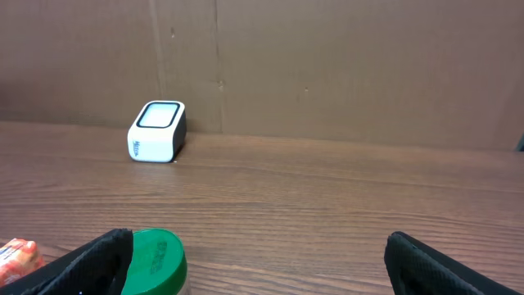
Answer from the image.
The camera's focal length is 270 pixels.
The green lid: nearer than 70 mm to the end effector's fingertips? no
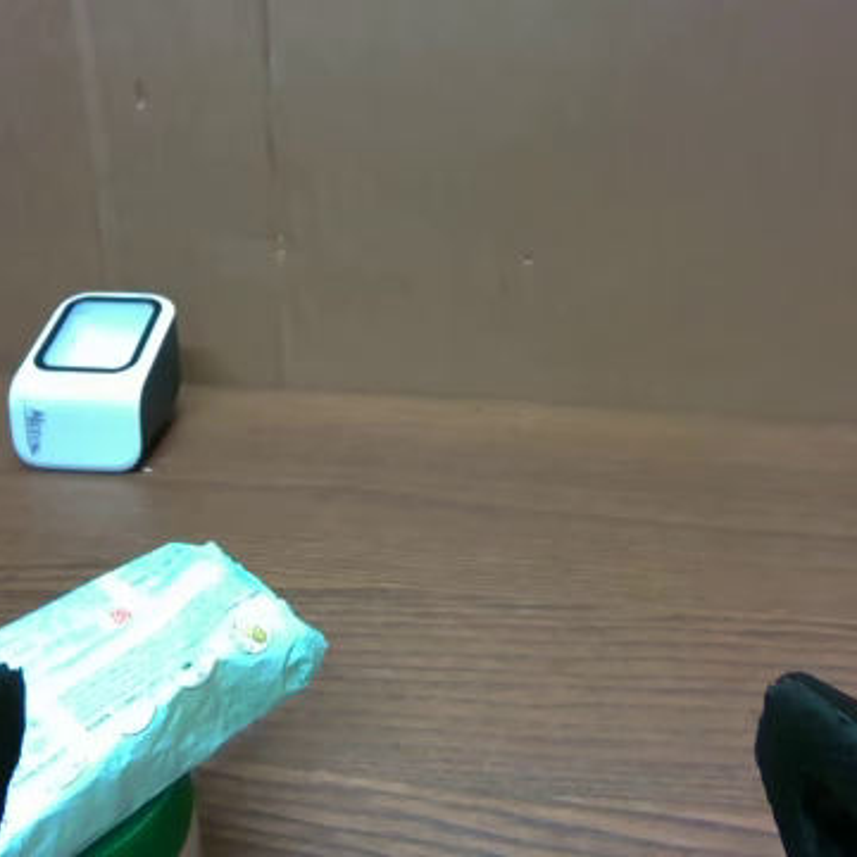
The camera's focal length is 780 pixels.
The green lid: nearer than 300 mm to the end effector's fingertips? yes
